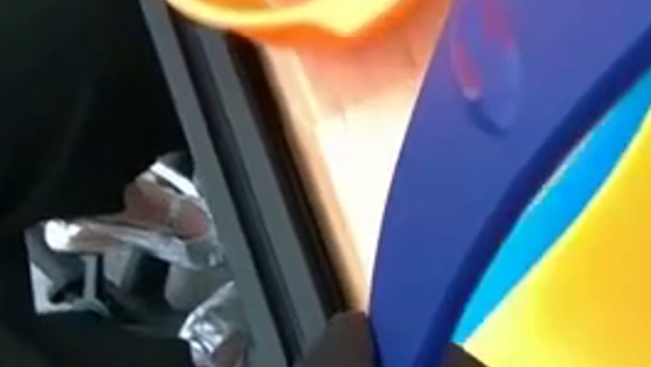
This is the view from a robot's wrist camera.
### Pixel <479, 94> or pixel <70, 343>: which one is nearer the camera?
Pixel <479, 94>.

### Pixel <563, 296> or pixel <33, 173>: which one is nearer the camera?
Pixel <563, 296>.

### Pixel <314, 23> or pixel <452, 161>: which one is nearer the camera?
Pixel <452, 161>.

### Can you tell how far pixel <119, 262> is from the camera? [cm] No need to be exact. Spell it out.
Ninety-seven centimetres.

